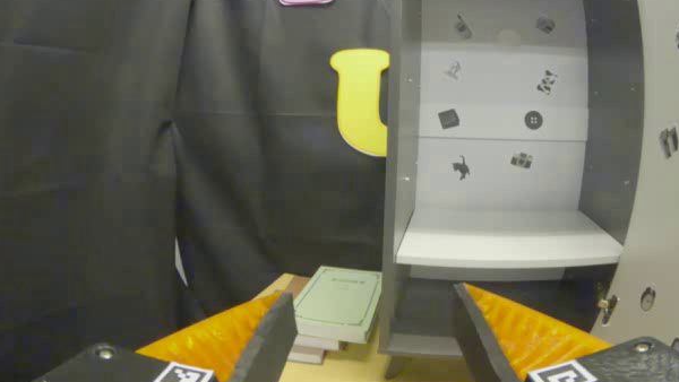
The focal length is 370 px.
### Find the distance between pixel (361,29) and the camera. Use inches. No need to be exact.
37in

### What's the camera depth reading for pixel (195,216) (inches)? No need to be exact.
45in

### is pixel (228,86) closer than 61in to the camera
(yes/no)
yes

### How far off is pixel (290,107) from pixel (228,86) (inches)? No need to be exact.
9in

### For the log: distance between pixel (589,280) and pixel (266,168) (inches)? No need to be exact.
35in

